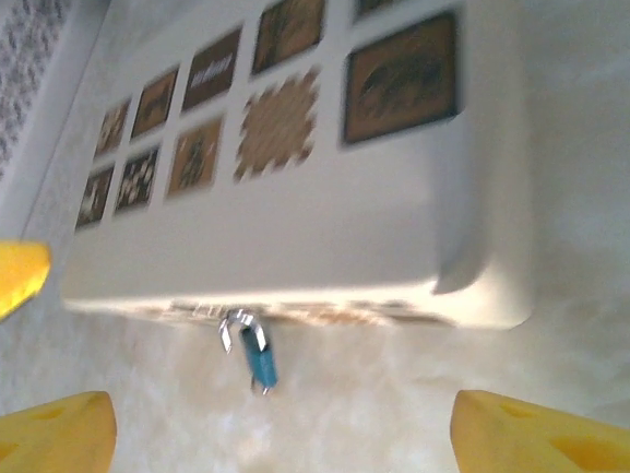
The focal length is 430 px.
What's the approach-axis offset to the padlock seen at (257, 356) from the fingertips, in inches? Roughly 4.0 in ahead of the tips.
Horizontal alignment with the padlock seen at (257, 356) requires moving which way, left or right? Left.
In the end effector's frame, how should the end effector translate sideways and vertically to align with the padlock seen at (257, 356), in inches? You'd move 0.5 in left and 2.7 in down.
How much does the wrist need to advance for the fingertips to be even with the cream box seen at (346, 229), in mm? Approx. 50 mm.
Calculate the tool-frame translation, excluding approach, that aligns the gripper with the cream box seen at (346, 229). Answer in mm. Move 19 mm right and 22 mm up.
